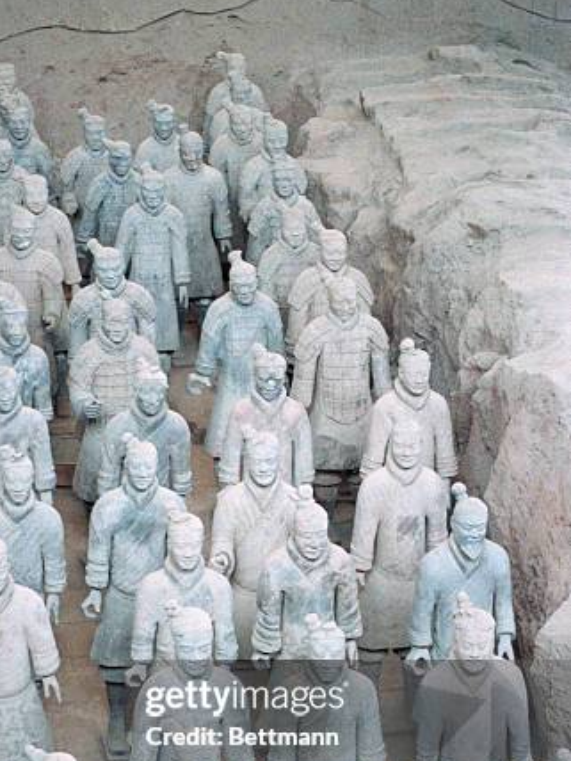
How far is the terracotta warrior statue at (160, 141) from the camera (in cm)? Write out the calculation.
Edges: (168, 104), (155, 170)
Physical size ~ 36.9 cm
Apparent size = sqrt((168 - 155)**2 + (170 - 104)**2) = 67 px
Focal length ~ 2350 px
Distance = focal length * physical size / apparent size = 2350 * 36.9 / 67 = 1294.3 cm
